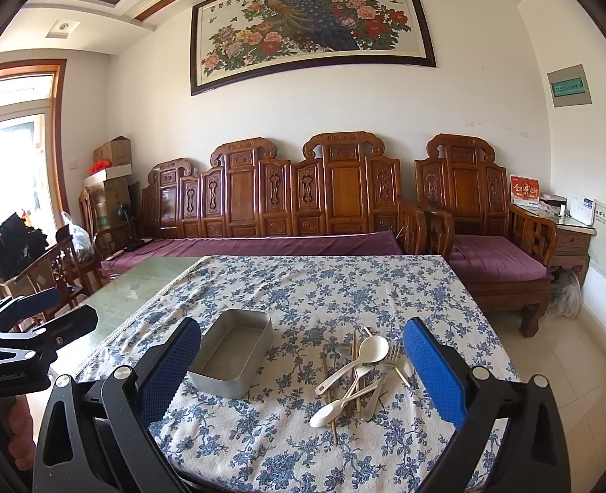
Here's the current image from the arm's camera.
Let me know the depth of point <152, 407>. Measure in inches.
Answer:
2.4 inches
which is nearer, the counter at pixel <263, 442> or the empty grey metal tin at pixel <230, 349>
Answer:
the counter
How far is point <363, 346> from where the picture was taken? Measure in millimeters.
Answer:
451 millimeters
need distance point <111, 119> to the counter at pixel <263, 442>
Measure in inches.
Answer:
117.8 inches
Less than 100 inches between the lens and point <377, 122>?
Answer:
yes
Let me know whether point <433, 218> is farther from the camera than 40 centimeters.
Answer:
yes
